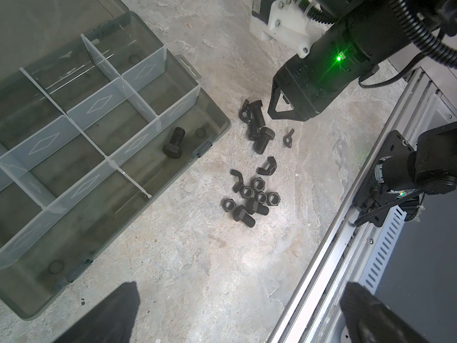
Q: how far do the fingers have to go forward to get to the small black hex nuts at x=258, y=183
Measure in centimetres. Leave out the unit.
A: 24.3
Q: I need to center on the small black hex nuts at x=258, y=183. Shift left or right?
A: right
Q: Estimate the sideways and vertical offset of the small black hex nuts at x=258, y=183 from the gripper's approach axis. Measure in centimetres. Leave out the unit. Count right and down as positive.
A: 2.6, 10.0
